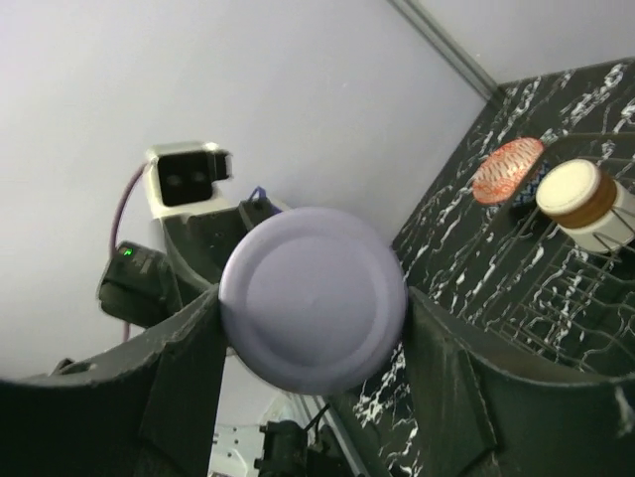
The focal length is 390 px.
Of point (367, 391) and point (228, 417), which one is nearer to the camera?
point (367, 391)

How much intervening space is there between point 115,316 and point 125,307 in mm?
22

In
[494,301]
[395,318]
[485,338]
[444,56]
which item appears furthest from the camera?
[444,56]

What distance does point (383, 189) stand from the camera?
0.840 metres

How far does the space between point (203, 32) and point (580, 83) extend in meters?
0.643

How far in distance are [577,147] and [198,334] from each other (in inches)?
25.27

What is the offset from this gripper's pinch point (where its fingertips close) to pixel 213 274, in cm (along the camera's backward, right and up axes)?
(-11.2, -7.0, -0.2)

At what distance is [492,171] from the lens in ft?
2.076

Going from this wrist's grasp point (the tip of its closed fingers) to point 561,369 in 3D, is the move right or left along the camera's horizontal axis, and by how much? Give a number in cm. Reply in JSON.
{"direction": "right", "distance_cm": 4.6}

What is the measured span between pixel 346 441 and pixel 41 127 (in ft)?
2.383

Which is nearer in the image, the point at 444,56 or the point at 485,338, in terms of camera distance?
the point at 485,338

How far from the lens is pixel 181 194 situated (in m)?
0.288

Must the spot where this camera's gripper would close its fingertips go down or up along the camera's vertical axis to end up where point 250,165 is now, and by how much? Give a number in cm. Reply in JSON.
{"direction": "up", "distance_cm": 16.9}

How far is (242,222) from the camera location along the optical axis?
29.0 centimetres

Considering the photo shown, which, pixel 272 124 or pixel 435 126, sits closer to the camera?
pixel 272 124

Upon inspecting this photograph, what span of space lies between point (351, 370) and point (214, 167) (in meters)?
0.219

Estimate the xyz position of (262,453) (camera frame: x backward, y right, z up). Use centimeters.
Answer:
(-52.2, -8.0, -28.5)

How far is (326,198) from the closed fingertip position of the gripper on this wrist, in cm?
67.0

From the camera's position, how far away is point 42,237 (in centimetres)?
68.4

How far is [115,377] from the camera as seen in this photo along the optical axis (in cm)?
6.5

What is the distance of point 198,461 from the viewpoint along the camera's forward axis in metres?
0.101

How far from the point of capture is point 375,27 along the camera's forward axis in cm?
75.2

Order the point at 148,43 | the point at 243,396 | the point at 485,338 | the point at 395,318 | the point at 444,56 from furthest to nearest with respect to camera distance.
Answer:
the point at 243,396 > the point at 444,56 > the point at 148,43 > the point at 395,318 > the point at 485,338

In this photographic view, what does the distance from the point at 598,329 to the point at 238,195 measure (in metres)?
0.605

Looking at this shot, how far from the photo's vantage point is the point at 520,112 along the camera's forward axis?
2.373 feet

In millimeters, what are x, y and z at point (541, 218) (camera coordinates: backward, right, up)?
(-554, 316, 35)

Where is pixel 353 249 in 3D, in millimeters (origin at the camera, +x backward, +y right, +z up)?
(-120, 10, -2)
